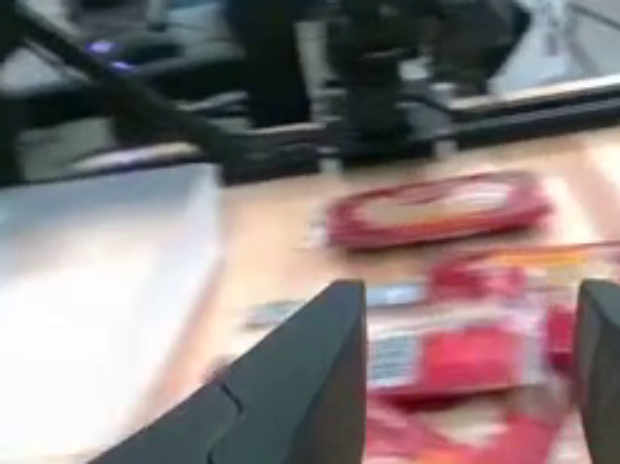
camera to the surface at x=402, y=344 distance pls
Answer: Roughly 42.6 cm.
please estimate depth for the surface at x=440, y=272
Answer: Maybe 49.3 cm.
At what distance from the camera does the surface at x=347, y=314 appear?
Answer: Approximately 9.2 cm.
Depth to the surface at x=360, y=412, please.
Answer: Its depth is about 9.7 cm.
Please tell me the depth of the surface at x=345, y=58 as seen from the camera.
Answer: About 78.1 cm.
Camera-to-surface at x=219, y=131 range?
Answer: Maybe 90.3 cm.
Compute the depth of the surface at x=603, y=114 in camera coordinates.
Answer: It's 85.2 cm away.
